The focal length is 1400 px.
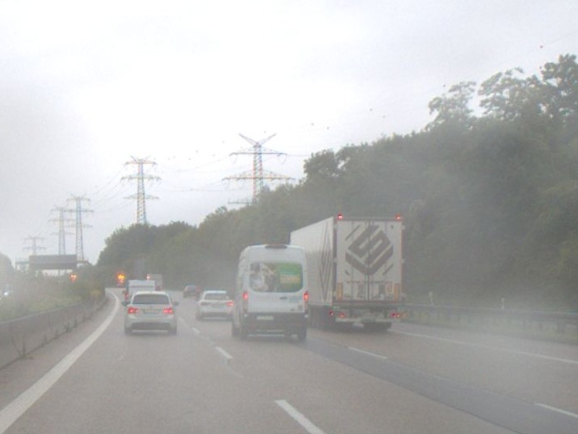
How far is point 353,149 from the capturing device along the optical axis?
4933cm

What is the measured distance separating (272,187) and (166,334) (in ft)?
23.9

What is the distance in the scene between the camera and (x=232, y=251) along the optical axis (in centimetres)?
4947

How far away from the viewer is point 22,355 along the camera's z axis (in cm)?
2992

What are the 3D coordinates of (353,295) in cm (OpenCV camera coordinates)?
(224, 266, 4924)

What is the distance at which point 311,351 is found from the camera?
161 ft

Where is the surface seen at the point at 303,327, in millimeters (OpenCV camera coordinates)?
(411, 3034, 40143)

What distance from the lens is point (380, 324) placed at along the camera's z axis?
49304mm

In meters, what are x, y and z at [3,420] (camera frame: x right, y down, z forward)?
(-3.35, 2.27, 16.12)

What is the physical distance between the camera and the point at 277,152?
49375mm

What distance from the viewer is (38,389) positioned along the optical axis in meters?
21.3

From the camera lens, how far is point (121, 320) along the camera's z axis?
145ft

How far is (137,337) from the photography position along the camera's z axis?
4432cm
